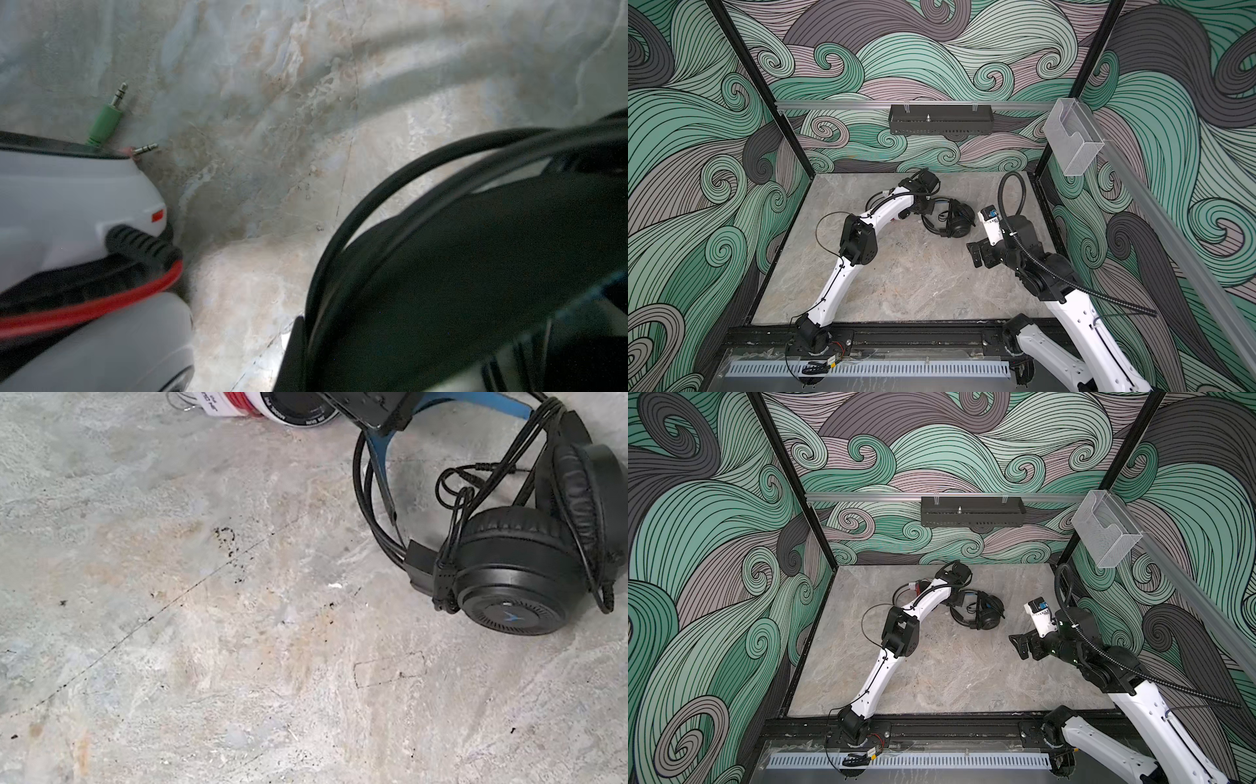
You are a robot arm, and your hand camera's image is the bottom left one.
camera proximity the spot at (592,523) vs the spot at (252,758) ... the spot at (592,523)
Euclidean the spot at (252,758)–the spot at (575,682) ... 24.6 centimetres
distance camera to the spot at (485,659) ... 37.3 centimetres
the spot at (267,486)-the spot at (289,652) closer to camera ... the spot at (289,652)
farther from lens, the spot at (285,422) or the spot at (575,682) ... the spot at (285,422)
direct distance the spot at (285,422)–the spot at (289,652) ... 19.4 centimetres
